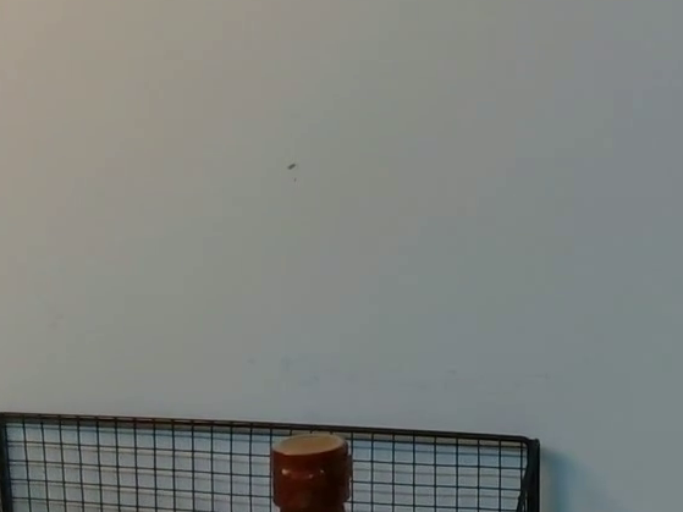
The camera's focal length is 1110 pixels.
Query: Which has more distance from the camera: the point at (449, 31) or the point at (4, 351)?
Result: It would be the point at (4, 351).
Query: Compute the depth of the point at (666, 62) in camera coordinates. In centimetres, please. A rough figure will do.
Result: Close to 58 centimetres.
Query: what depth is the point at (551, 224) at
In centimetres, please. A rough figure will do.
Result: Looks like 61 centimetres.
